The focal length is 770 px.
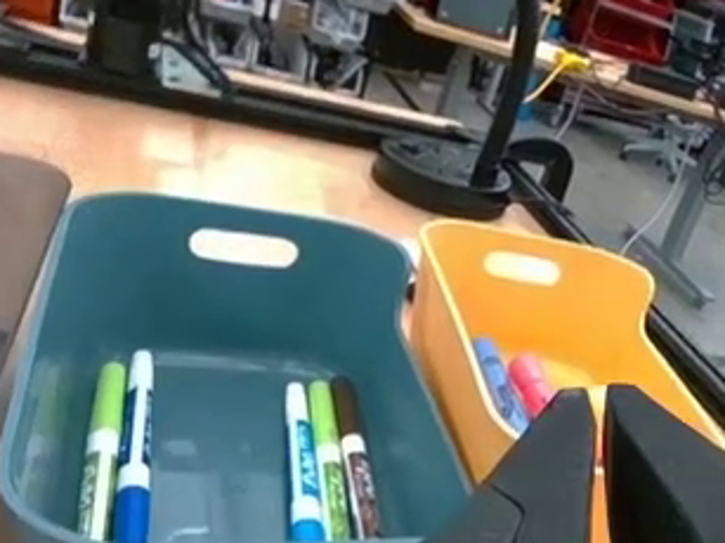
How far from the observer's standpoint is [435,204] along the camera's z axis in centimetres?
64.6

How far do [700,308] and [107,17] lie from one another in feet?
9.062

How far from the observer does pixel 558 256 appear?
429 millimetres

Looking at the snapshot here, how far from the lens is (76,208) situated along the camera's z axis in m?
0.328

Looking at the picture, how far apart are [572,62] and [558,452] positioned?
102.96 inches

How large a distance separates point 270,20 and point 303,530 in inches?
101.41

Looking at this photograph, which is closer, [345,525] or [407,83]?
[345,525]

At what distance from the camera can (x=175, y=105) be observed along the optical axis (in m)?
0.730

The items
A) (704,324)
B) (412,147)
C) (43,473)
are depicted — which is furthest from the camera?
(704,324)

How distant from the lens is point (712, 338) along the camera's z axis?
269.6 centimetres

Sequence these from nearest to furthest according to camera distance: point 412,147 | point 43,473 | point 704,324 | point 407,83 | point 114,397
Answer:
1. point 43,473
2. point 114,397
3. point 412,147
4. point 704,324
5. point 407,83

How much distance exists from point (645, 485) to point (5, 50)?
0.734 meters

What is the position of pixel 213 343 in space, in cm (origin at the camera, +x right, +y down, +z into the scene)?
(-6.9, 3.5, 38.6)

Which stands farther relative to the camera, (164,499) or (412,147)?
(412,147)

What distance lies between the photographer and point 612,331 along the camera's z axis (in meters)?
0.432

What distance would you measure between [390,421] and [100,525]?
122 millimetres

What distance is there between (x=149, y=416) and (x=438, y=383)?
11.9 centimetres

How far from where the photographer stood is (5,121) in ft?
2.006

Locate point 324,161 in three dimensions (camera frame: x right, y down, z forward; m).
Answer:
(-0.031, -0.099, 0.713)

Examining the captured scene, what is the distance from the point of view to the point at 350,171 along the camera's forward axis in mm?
705

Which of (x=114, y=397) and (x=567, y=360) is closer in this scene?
(x=114, y=397)

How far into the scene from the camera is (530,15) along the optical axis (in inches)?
23.74

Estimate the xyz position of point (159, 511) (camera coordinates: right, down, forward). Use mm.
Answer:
(-73, 88, 298)
